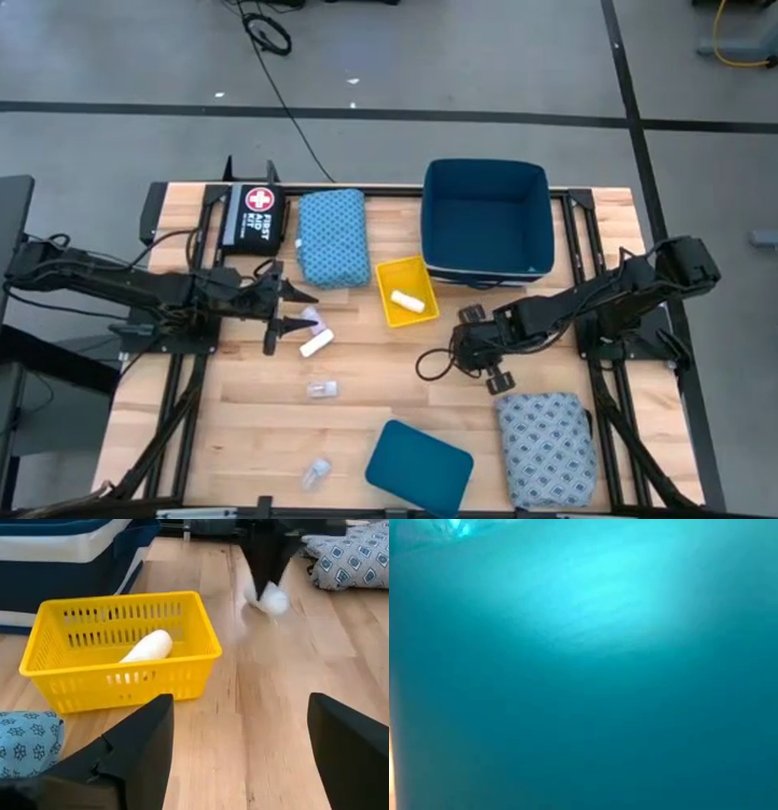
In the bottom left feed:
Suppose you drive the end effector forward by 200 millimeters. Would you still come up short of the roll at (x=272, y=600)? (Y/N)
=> Y
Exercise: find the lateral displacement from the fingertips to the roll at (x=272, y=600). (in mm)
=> right by 67 millimeters
